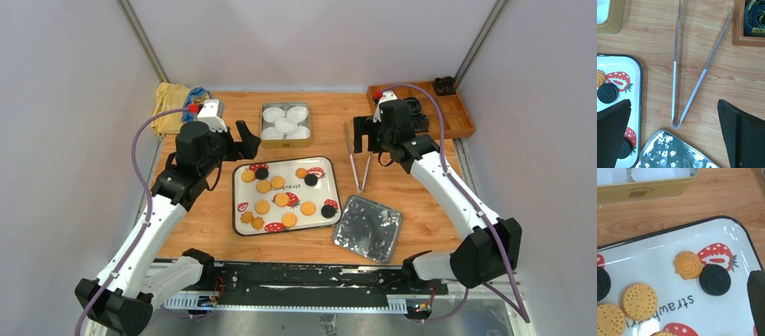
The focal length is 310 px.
camera to pixel x=683, y=206 distance pls

488 millimeters

How far does pixel x=600, y=243 lie from the point of view of this shot?

421 millimeters

Estimate how far from the lens pixel x=643, y=280 is.

426 millimeters

From where this photo was taken, how far away is pixel x=614, y=190?

404 millimeters

Estimate the distance from the camera to pixel x=642, y=249.

434 millimeters

What's the extra depth of pixel x=686, y=170 beyond pixel x=598, y=292?

89 millimeters

